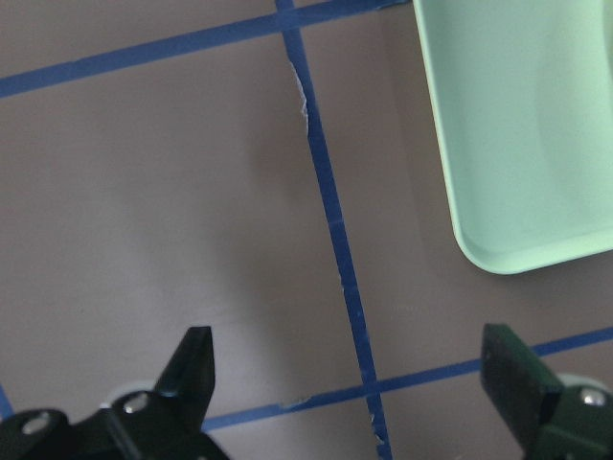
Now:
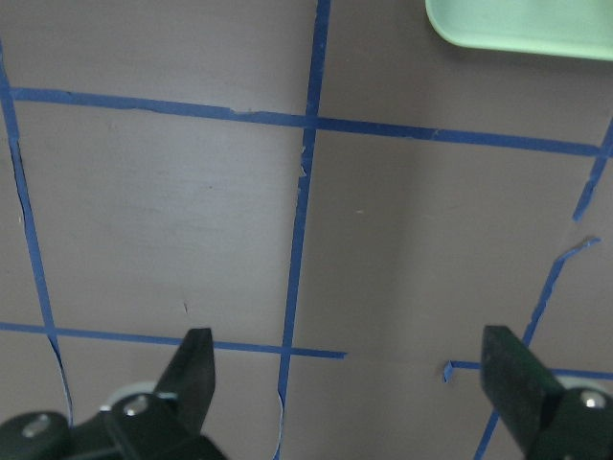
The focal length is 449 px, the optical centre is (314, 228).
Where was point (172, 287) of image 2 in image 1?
out of view
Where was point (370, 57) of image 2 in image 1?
[414, 308]
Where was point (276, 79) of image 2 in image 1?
[320, 360]
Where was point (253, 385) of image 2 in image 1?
out of view
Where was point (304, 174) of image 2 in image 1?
[380, 442]
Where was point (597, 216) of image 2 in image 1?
out of view
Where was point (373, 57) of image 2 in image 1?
[417, 306]
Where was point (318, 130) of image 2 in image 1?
[382, 394]
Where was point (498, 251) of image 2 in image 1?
out of view
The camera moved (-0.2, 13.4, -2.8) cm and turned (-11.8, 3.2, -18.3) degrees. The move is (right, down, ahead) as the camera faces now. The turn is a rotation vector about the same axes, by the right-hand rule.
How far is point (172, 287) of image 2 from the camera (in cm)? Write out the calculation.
Same point in image 1: out of view, so can't triangulate
Estimated depth ~ 42.3 cm
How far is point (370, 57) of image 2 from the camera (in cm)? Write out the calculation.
Same point in image 1: (414, 308)
Lens distortion: small
Without the rotation = (414, 308) rotated by (11.8, -3.2, 18.3) degrees = (372, 238)
Disparity in y = 238 - 57 = 181 px
Pixels from centre = 238 - 228 = 10 px
Depth = (focal length * move down - pixels from centre * move ahead) / disparity = (449 * 13.4 - 10 * (-2.8)) / 181 = (6016.6 - (-28)) / 181 = 6044.6 / 181 = 33.4 cm
